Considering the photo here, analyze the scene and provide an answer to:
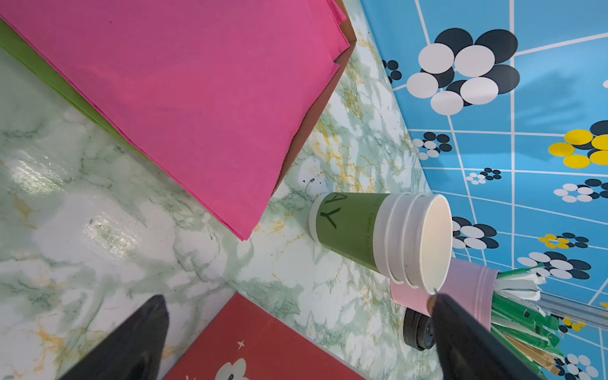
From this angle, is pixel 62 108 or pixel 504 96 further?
pixel 504 96

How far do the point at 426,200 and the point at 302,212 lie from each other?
0.144 m

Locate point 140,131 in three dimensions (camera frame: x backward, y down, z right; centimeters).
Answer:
(-14.6, -3.1, -8.9)

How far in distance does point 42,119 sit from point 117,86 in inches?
2.86

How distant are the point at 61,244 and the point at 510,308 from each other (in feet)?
1.734

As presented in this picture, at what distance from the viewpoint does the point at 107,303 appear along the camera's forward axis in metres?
0.205

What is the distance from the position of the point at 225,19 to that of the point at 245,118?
6.8 cm

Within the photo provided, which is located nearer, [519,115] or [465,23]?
[465,23]

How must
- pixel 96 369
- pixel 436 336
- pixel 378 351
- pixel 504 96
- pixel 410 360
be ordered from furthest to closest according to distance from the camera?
pixel 410 360 > pixel 378 351 > pixel 504 96 > pixel 436 336 > pixel 96 369

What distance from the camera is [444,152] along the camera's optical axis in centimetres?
63.0

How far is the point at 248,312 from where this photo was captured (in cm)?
26.3

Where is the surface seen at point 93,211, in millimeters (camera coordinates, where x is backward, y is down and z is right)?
(-189, 13, -145)

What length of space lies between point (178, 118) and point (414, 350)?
0.716 meters

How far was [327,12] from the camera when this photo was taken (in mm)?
279

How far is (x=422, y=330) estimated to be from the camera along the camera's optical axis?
0.600 meters

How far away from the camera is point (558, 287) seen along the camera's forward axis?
834 millimetres

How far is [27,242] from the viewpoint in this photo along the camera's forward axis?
0.167 meters

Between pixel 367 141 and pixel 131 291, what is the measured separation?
372 millimetres

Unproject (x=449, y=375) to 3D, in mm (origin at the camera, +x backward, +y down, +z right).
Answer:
(-94, 52, 44)

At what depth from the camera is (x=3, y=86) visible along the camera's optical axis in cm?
14.7

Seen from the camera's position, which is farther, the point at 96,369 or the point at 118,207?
the point at 118,207

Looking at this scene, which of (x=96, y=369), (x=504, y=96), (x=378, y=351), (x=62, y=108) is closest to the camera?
(x=96, y=369)

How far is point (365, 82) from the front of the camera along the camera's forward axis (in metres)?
0.440
